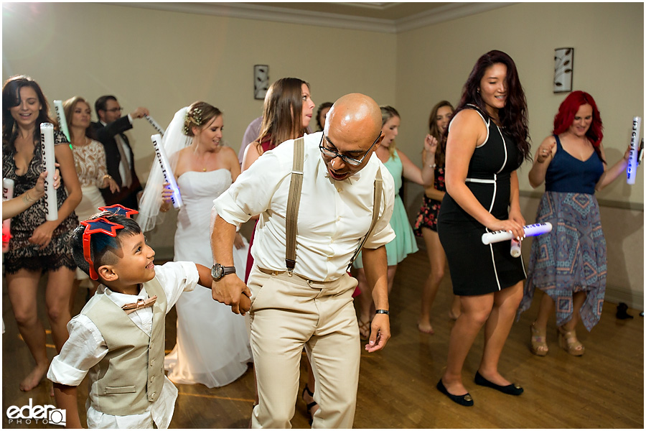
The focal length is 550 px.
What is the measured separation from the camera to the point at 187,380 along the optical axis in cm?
297

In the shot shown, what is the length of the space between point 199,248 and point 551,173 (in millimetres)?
2176

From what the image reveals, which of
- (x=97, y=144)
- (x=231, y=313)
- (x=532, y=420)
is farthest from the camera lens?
(x=97, y=144)

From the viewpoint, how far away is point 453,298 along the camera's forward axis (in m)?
4.42

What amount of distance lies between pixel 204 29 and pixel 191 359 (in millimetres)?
4142

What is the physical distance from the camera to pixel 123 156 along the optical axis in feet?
16.3

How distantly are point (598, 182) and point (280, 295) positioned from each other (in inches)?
106

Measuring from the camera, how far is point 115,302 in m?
1.55

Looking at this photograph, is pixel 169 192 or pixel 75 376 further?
pixel 169 192

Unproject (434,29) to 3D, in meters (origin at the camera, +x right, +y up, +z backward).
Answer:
(1.29, 2.14, -6.39)

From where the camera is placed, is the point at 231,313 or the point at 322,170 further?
the point at 231,313

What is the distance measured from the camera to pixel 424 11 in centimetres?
633

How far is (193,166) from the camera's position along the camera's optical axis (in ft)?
10.3

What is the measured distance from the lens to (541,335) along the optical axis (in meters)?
3.41

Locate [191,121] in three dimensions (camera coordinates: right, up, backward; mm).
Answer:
(-739, 530, -3107)

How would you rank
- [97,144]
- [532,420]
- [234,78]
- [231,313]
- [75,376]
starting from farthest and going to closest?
[234,78]
[97,144]
[231,313]
[532,420]
[75,376]

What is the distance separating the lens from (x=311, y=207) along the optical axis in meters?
1.67

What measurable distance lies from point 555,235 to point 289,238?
222 cm

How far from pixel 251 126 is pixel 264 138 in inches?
31.9

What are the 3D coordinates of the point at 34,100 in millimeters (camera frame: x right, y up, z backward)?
(-1339, 535, -2572)

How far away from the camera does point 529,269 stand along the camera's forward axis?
347 cm

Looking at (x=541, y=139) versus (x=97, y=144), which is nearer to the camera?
(x=97, y=144)

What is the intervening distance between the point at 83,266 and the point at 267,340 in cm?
59
